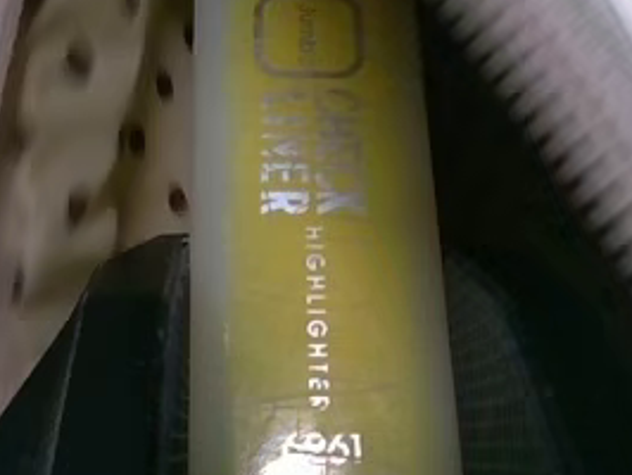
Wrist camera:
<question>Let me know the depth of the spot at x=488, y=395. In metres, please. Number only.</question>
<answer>0.075</answer>
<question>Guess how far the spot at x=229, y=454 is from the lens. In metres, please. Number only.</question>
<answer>0.077</answer>
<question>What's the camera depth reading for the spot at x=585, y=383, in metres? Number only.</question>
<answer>0.069</answer>
